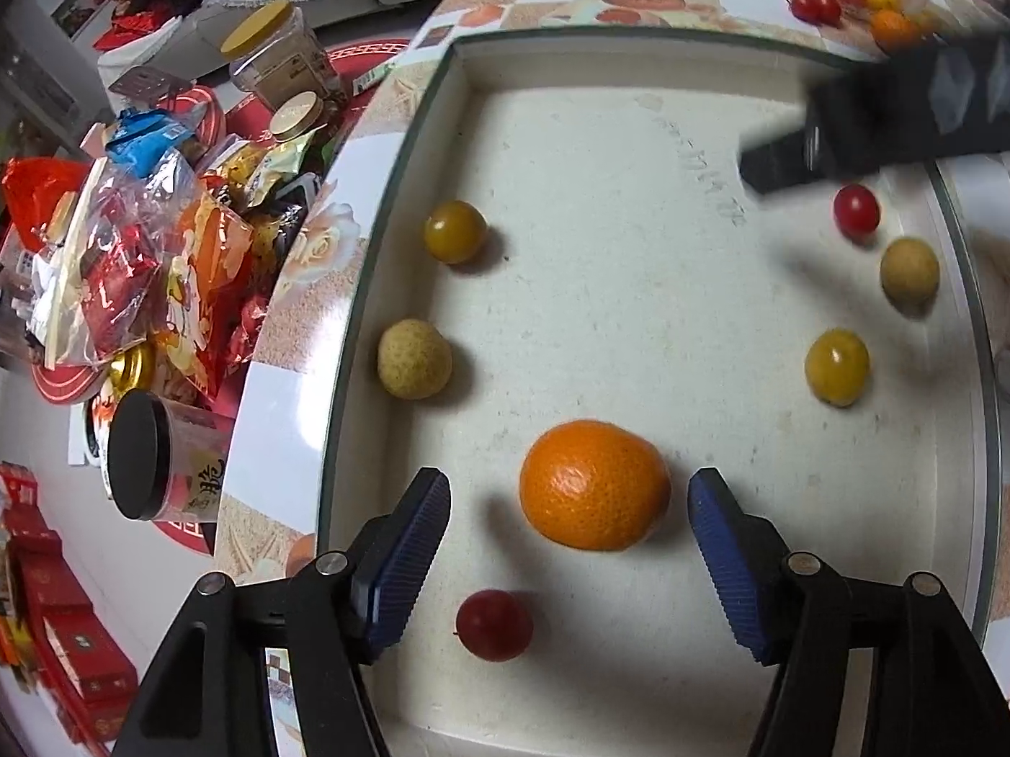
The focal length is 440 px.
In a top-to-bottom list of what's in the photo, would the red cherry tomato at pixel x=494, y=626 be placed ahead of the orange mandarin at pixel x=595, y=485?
No.
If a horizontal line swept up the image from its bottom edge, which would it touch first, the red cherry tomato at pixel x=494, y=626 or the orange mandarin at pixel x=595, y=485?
The red cherry tomato.
